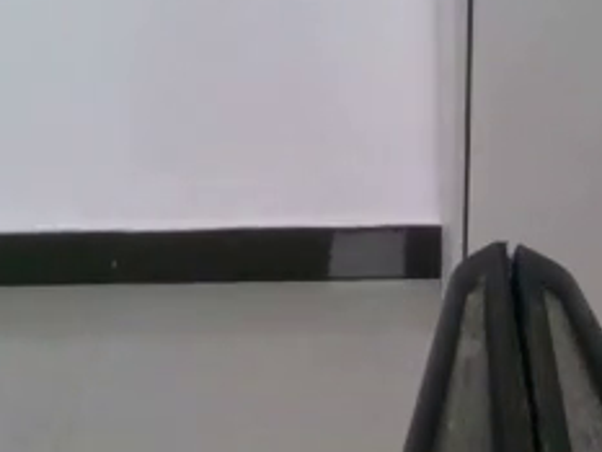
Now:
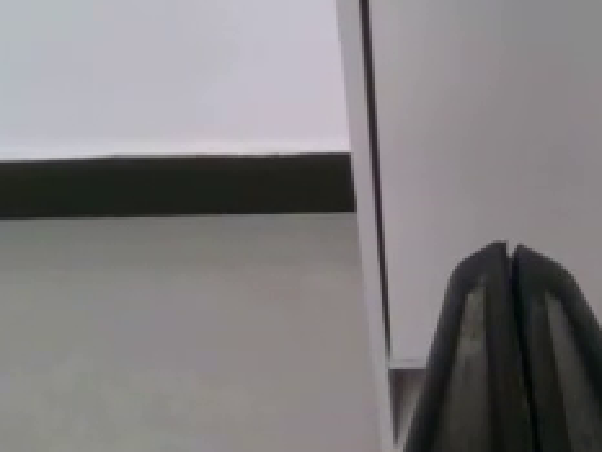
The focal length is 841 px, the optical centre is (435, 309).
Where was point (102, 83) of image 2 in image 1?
[238, 167]
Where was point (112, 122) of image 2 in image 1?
[241, 198]
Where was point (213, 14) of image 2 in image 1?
[327, 113]
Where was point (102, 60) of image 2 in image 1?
[241, 149]
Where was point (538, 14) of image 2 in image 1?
[574, 44]
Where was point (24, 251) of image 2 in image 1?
[160, 302]
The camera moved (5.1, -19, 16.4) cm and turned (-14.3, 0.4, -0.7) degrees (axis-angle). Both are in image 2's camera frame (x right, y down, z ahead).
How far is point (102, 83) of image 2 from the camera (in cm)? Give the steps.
Same point in image 1: (238, 167)
Lens distortion: small
Without the rotation = (238, 167) rotated by (14.3, -0.4, 0.7) degrees = (219, -67)
Disparity in y = -67 − 83 = -150 px
Pixels from centre = -67 − 309 = -376 px
Depth = (focal length × move down − pixels from centre × move ahead) / disparity = (841 × (-19) − (-376) × 16.4) / (-150) = (-15979 − (-6166.4)) / (-150) = -9812.6 / (-150) = 65.4 cm
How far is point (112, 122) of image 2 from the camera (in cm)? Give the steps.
Same point in image 1: (241, 198)
Lens distortion: small
Without the rotation = (241, 198) rotated by (14.3, -0.4, 0.7) degrees = (224, -31)
Disparity in y = -31 − 122 = -153 px
Pixels from centre = -31 − 309 = -340 px
Depth = (focal length × move down − pixels from centre × move ahead) / disparity = (841 × (-19) − (-340) × 16.4) / (-153) = (-15979 − (-5576)) / (-153) = -10403 / (-153) = 68.0 cm
